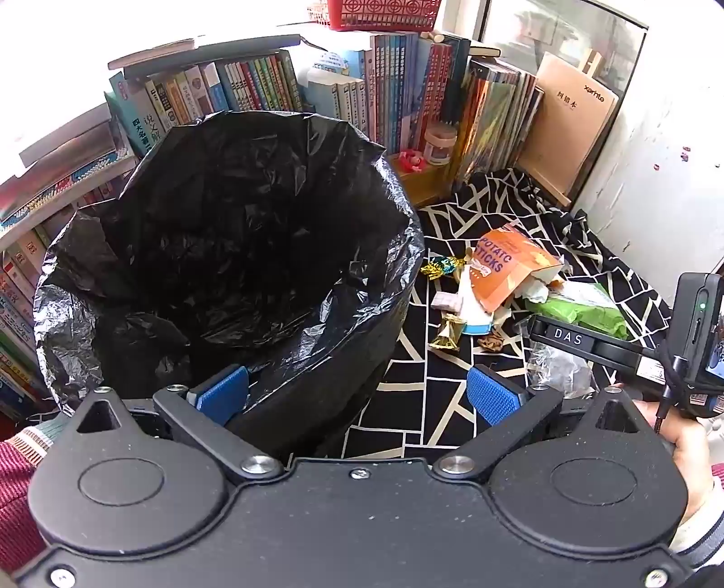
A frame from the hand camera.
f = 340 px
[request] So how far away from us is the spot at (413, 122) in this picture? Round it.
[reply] About 0.54 meters.
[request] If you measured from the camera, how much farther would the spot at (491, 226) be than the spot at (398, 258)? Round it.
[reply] About 0.42 meters.
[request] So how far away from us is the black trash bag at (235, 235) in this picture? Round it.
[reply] About 0.34 meters.
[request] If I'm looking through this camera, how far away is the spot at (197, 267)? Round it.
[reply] About 0.34 meters.
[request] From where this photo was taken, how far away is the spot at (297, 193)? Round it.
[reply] About 0.31 meters.
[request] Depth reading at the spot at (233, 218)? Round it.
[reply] About 0.33 meters.
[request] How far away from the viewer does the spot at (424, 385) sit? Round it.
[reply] About 0.40 meters.
